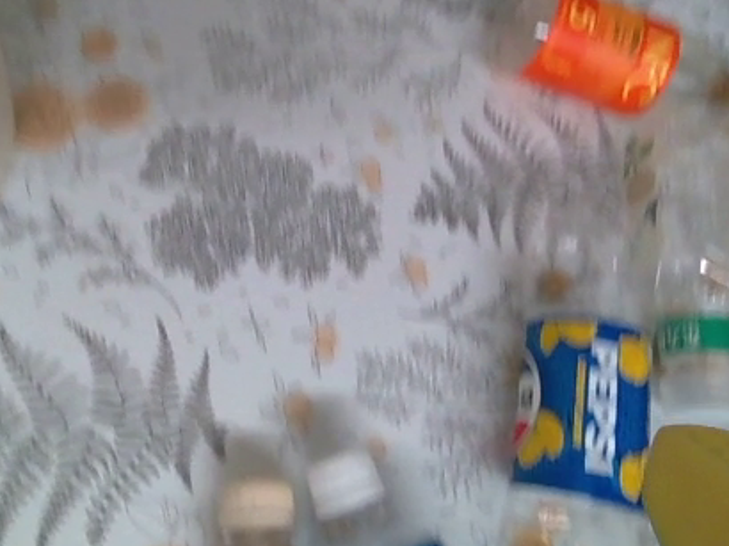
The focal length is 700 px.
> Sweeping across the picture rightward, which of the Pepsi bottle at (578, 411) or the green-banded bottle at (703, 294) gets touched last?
the green-banded bottle
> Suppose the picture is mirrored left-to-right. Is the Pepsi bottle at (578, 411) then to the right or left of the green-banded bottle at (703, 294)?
right
